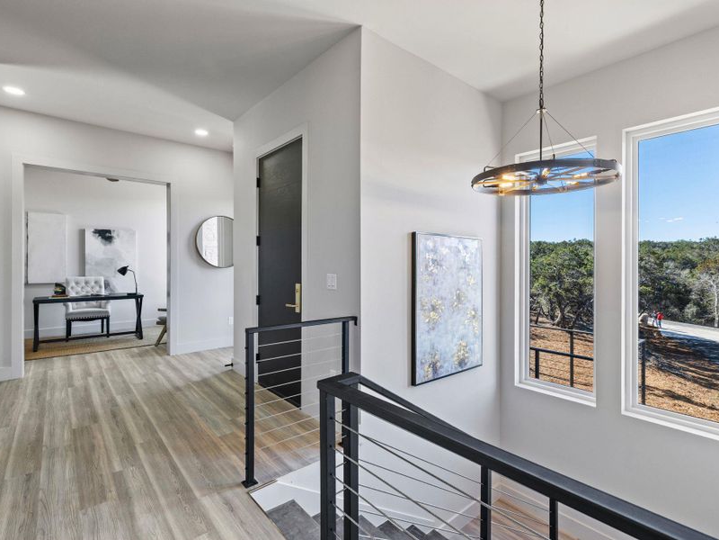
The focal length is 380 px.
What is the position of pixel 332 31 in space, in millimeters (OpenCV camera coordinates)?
(-185, -1646, 2608)

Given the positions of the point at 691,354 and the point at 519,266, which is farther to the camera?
the point at 519,266

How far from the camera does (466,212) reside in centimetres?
336

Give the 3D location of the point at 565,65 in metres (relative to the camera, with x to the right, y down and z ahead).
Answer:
(1.64, -1.63, 3.05)

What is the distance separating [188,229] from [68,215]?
9.24 feet

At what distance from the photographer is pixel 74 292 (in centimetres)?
591

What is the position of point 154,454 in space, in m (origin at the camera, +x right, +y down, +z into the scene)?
(-1.31, 1.18, 2.38)

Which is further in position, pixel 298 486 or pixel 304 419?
pixel 304 419

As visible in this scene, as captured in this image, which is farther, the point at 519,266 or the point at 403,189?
the point at 519,266

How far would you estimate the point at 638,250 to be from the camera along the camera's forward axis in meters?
2.99

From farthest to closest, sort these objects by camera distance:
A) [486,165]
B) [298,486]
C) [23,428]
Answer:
[486,165] > [23,428] > [298,486]

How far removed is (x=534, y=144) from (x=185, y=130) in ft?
12.6

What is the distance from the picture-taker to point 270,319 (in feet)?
11.8

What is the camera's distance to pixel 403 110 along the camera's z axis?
111 inches

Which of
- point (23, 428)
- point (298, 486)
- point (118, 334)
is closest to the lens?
point (298, 486)

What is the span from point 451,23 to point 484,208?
1.57 meters

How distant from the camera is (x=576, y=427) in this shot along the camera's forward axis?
10.5 feet

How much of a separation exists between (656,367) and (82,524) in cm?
377

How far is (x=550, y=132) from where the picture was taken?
343 cm

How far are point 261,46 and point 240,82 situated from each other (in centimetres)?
62

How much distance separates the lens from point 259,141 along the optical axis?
370 centimetres

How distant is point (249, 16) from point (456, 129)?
1.81 m

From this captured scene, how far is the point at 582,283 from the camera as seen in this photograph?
330cm
